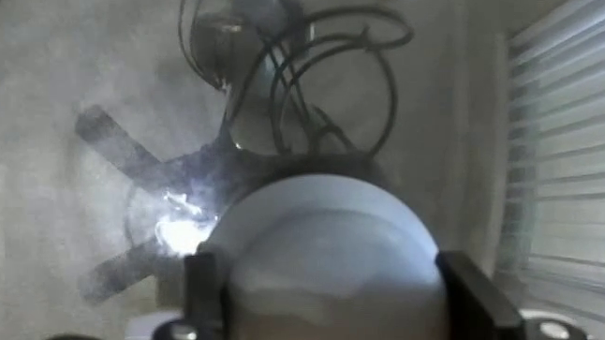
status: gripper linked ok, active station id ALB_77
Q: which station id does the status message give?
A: ALB_77
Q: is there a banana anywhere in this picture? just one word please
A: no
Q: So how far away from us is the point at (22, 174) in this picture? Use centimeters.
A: Estimated at 21.7 centimeters.
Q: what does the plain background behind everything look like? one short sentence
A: it's a dull, greyish surface with a hazy look.
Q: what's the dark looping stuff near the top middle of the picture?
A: coiled black cables
